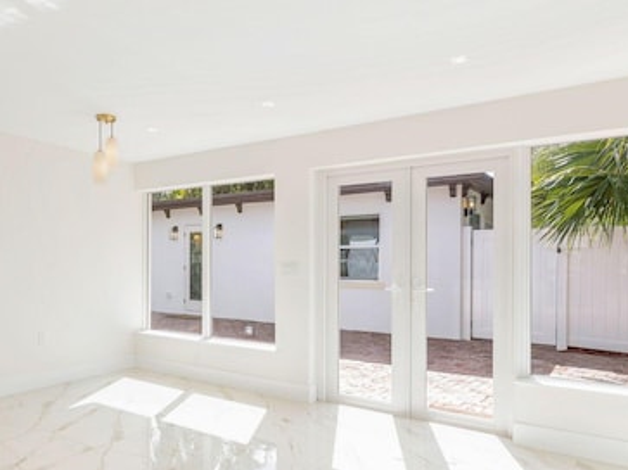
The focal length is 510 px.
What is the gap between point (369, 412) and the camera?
4.53 meters

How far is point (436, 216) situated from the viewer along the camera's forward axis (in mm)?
4524

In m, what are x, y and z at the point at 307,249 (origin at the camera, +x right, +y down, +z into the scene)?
(-0.09, 0.15, 4.84)

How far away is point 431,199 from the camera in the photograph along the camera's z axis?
4548 millimetres

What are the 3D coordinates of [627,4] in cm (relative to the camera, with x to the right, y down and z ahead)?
(144, -107, 271)

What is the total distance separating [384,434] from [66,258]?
11.8 feet

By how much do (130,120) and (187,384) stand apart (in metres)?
2.73

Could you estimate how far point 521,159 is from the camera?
416 centimetres

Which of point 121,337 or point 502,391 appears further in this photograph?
point 121,337

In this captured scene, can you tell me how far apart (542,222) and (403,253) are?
1048 mm

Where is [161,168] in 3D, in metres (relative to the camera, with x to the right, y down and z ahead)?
(-1.78, -0.77, 5.74)

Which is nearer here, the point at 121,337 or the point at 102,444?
the point at 102,444

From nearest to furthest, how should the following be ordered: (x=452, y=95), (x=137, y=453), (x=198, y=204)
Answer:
(x=137, y=453), (x=452, y=95), (x=198, y=204)

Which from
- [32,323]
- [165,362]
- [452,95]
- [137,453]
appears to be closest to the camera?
[137,453]

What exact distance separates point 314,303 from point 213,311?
1443 millimetres

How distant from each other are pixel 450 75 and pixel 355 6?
3.85 feet

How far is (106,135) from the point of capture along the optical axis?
461 centimetres

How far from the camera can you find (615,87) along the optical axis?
12.2 ft

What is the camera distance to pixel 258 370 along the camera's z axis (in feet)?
16.4

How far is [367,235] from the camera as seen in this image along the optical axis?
474cm

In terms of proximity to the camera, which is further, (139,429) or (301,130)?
(301,130)

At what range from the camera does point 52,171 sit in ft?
16.2

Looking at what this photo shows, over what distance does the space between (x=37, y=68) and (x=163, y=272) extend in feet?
14.7
